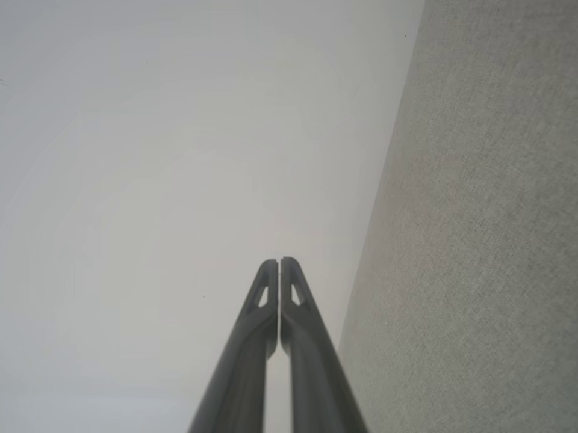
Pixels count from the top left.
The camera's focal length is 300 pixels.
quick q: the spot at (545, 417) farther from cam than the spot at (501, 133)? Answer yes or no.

No

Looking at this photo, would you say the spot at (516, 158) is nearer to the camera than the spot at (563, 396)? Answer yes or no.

No

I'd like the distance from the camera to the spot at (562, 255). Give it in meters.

0.15 metres or so.

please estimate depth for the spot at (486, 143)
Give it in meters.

I'd estimate 0.21 metres.

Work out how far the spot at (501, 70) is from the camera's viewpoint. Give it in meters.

0.19 metres from the camera.

